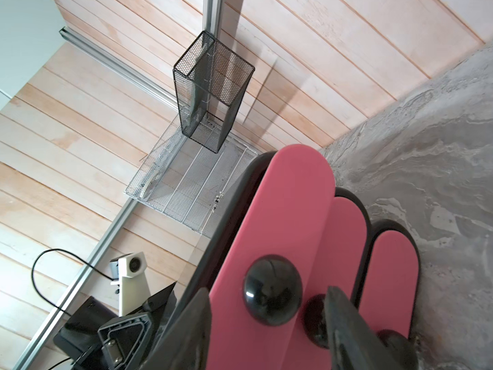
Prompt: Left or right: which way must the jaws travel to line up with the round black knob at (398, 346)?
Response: right

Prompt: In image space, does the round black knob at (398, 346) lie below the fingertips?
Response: yes

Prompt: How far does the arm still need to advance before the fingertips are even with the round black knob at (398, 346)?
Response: 0.031 meters

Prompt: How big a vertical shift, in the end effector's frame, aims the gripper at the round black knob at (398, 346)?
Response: down by 0.088 meters

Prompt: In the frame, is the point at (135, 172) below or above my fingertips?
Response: above

